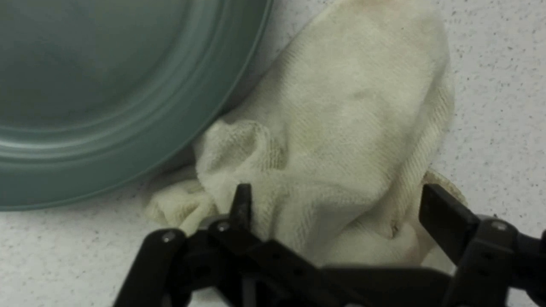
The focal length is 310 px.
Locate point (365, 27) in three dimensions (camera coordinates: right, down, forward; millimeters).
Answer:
(49, -68, 168)

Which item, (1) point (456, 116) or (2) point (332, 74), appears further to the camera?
(1) point (456, 116)

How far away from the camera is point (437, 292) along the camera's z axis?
0.085 metres

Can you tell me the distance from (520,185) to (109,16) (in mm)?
270

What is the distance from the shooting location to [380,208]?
175 millimetres

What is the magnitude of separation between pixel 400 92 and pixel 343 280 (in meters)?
0.110

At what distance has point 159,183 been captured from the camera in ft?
0.597

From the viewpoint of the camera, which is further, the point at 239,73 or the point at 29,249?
the point at 29,249

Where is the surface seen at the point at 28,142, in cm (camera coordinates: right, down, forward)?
(-12.9, -0.6, 16.5)

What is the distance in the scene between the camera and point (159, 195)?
17.2cm

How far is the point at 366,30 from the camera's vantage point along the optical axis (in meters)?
0.168

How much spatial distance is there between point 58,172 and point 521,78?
0.886 feet

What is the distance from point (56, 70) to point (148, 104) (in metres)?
0.049

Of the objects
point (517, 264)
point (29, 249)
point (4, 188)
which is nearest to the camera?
point (517, 264)

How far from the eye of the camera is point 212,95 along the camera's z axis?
0.150m

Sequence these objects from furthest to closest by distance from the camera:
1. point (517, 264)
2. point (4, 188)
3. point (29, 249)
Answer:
point (29, 249) > point (4, 188) > point (517, 264)

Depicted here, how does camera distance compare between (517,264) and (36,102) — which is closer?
(517,264)

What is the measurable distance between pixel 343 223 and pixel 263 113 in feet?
0.238

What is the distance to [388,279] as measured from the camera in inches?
3.58

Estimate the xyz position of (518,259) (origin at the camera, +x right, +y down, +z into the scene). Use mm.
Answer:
(87, 37, 111)

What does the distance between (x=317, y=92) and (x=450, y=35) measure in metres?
0.090

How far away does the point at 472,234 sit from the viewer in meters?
0.119

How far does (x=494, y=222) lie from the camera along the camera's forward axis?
0.381ft
